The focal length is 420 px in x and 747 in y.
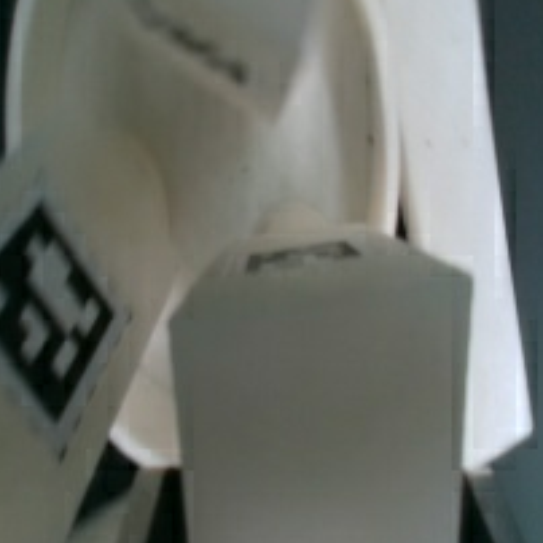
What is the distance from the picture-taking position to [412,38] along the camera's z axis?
10.0 cm

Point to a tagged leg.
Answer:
[44, 294]

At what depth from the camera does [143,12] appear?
0.411ft

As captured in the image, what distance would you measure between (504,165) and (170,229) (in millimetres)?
106

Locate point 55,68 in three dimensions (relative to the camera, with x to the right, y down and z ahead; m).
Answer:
(-0.065, -0.035, 0.131)

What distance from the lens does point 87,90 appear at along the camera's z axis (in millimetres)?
131

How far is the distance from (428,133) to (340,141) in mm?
29

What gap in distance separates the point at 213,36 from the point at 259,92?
0.02 m

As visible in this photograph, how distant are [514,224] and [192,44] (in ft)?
0.35

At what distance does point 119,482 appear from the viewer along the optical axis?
16.4 cm

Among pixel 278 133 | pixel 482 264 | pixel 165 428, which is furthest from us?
pixel 165 428

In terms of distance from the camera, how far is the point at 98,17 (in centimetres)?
12.7

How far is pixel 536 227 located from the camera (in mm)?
135

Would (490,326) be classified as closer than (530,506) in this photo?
Yes

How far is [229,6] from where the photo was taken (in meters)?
0.12

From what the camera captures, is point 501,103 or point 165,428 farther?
point 165,428

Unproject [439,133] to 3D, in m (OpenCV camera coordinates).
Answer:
(0.041, -0.019, 0.104)

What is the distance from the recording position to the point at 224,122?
0.13 m
